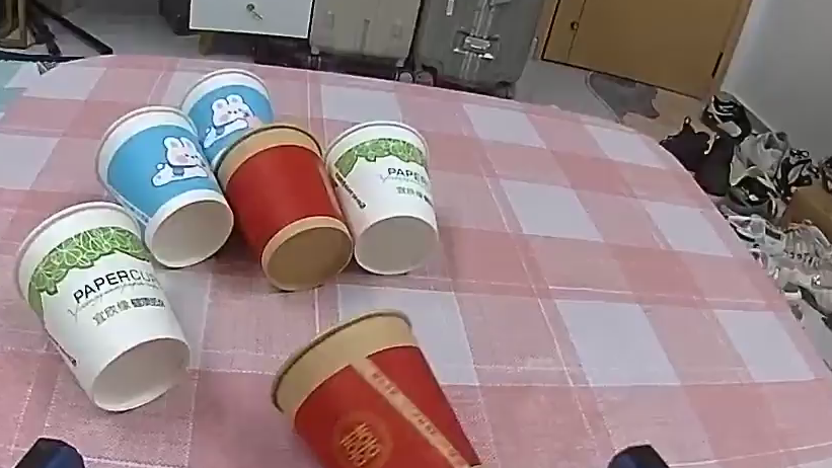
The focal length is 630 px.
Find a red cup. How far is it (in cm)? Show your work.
Position in the image: (362, 395)
Endpoints: (321, 461), (444, 395)
Size in the image = sqrt((444 - 321)^2 + (461 - 395)^2) = 140 px
Real size ≈ 5.6 cm
Depth = focal length * real size / size in the image = 630 * 5.6 / 140 = 25.2 cm
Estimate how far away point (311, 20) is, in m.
1.69
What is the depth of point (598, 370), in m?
0.36
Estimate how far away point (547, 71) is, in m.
2.23
